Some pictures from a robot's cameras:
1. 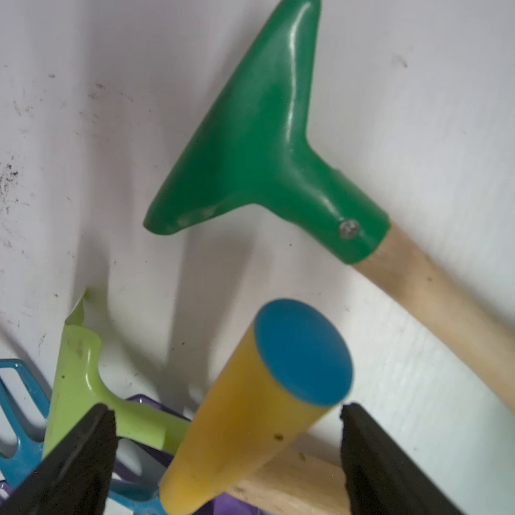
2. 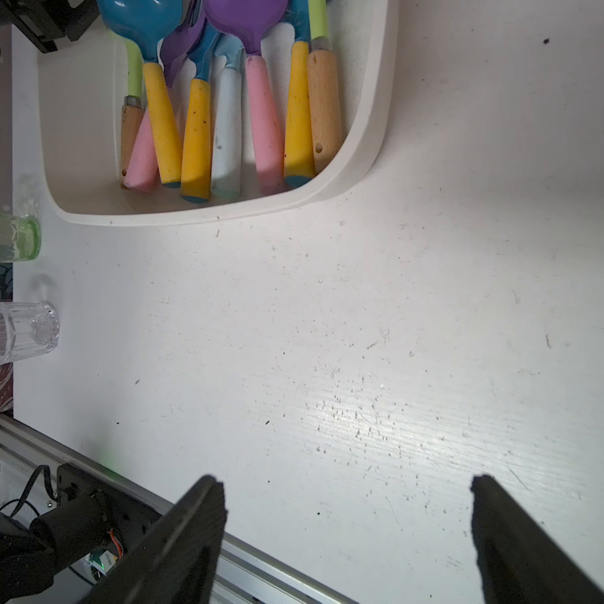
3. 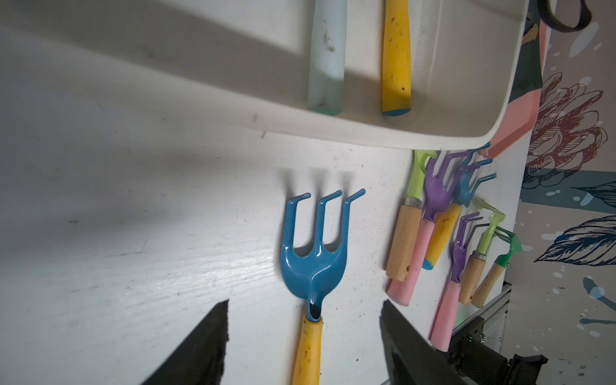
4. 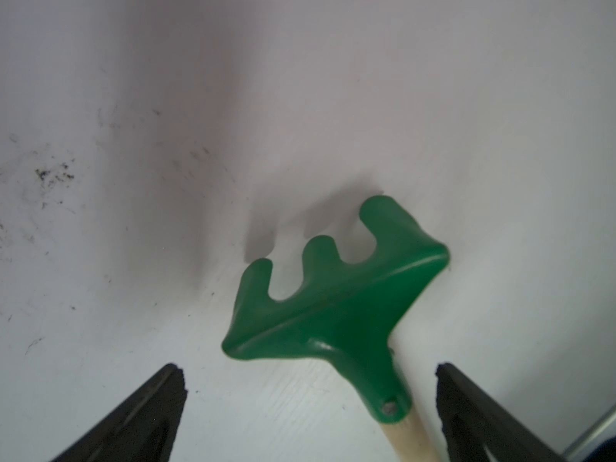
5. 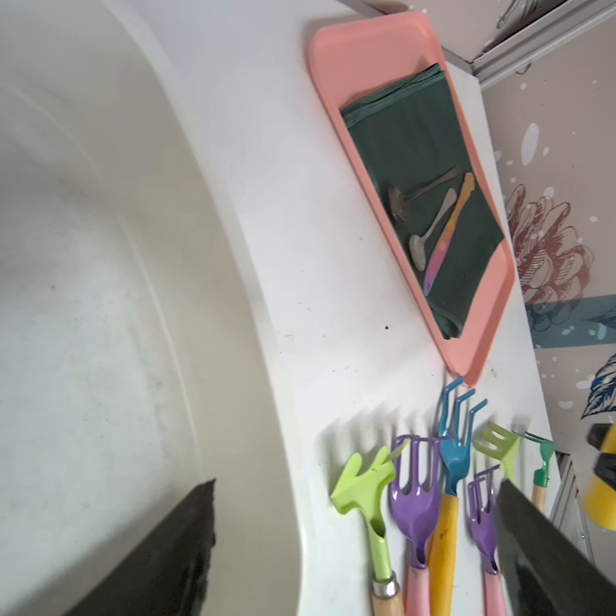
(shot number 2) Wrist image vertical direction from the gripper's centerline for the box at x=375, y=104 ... Up
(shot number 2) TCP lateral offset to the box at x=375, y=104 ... Right: 1.7 cm
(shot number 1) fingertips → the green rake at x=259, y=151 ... 7.3 cm
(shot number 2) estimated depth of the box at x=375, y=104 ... 18.9 cm
